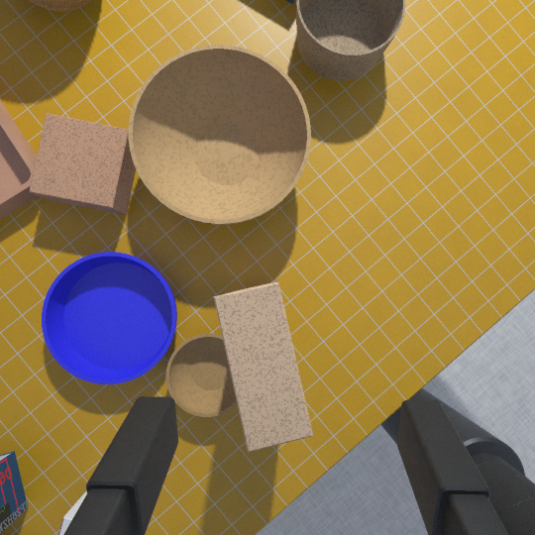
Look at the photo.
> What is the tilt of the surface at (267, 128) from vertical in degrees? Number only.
54
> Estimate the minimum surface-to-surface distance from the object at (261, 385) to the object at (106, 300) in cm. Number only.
6.4
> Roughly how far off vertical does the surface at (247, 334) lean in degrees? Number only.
90
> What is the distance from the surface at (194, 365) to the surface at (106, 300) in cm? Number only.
11.4
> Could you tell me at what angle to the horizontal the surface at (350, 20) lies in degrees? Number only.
0
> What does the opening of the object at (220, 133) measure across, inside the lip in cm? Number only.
16.0
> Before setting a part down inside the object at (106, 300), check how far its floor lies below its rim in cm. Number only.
2.4
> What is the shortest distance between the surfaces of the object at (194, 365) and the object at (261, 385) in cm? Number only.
0.7
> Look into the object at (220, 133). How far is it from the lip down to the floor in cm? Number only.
6.0
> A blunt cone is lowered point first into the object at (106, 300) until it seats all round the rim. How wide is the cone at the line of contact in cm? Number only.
12.2
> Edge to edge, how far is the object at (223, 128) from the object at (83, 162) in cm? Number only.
1.2
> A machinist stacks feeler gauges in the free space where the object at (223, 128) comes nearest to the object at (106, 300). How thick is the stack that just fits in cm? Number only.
6.2
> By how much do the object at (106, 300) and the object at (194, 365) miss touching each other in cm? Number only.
0.6
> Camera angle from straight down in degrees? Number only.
2
